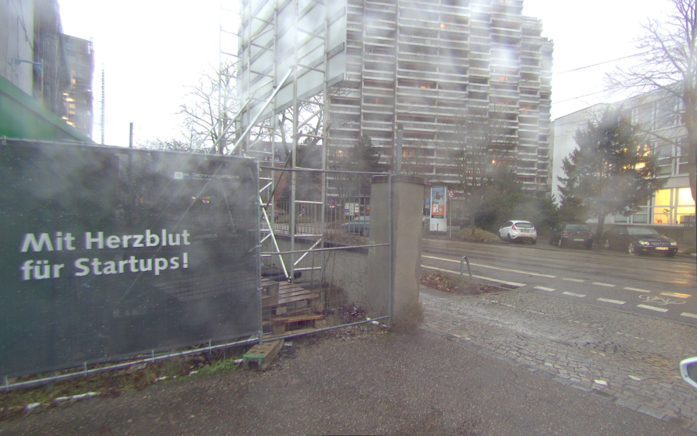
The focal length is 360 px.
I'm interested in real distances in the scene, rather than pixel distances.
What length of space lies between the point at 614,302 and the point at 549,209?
75.6 ft

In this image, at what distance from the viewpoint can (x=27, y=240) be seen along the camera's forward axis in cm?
278

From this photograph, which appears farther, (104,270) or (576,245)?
(576,245)

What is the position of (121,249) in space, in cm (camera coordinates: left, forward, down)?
(197, 307, 24)

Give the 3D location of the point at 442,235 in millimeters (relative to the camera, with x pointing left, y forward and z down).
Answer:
(-6771, 26519, 1070)

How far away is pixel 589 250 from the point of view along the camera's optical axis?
60.5ft

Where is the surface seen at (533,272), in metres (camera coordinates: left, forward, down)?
(-5.43, 10.65, 1.49)

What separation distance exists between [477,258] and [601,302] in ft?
18.9

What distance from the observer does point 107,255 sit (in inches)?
119

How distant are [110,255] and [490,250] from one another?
51.0 ft

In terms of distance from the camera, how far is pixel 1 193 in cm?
269

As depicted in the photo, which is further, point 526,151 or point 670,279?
point 526,151

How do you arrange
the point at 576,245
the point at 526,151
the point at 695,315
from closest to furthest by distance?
the point at 695,315, the point at 576,245, the point at 526,151

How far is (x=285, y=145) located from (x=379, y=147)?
4814cm

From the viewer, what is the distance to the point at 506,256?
45.8 ft

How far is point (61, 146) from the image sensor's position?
17.9 ft

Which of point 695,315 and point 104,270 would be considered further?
point 695,315

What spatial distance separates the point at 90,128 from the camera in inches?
2379

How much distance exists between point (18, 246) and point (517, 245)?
20458mm

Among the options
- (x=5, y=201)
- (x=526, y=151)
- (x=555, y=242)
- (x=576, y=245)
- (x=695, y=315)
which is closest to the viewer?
(x=5, y=201)

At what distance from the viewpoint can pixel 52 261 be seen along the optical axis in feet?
9.33

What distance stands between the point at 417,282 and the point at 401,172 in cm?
4139

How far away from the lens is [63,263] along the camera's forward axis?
2.87m
